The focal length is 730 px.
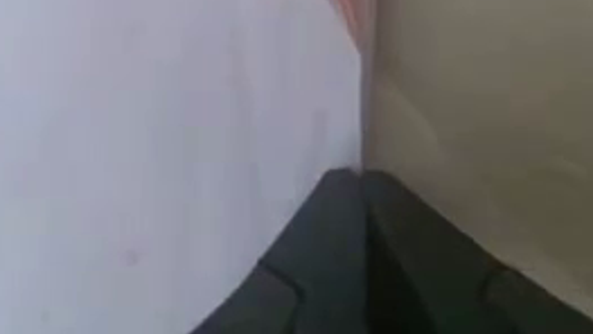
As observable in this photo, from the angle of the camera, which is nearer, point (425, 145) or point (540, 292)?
point (540, 292)

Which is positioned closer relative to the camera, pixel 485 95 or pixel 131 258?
pixel 485 95

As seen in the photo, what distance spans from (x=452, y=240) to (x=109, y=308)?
0.194 ft

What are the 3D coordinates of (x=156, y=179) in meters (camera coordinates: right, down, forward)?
(-0.020, 0.002, 0.107)

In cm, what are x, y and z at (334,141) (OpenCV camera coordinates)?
(0.5, -0.4, 9.9)

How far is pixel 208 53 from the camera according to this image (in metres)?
0.100

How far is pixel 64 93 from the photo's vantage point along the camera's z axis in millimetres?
108

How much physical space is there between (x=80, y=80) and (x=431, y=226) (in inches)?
2.20

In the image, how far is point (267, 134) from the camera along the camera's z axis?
101 millimetres

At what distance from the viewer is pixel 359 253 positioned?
78 millimetres

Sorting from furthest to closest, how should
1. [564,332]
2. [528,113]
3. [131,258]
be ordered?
1. [131,258]
2. [528,113]
3. [564,332]

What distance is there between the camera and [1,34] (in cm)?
10.9

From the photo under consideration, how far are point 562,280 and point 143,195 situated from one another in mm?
59

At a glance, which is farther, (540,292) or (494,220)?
(494,220)

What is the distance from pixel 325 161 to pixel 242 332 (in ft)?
0.138

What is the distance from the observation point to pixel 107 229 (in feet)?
0.366

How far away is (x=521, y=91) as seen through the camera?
0.291 ft

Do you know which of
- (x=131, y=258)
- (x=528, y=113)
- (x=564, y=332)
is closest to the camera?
(x=564, y=332)

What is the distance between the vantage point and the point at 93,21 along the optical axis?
0.341 ft

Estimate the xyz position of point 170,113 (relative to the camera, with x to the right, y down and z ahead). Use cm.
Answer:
(-1.8, -0.8, 10.4)

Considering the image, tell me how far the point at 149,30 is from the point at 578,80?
57 millimetres

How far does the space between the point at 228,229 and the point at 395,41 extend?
0.036 m

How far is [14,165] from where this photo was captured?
0.114 meters
